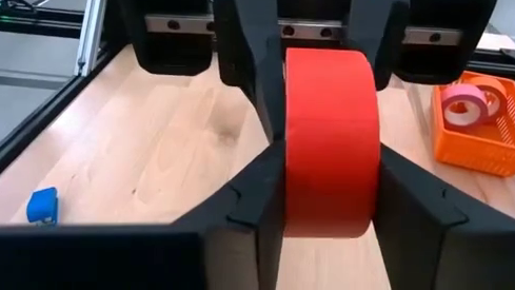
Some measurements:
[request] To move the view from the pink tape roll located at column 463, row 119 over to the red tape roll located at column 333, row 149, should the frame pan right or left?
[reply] left
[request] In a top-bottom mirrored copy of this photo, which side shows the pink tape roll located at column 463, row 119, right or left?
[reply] right
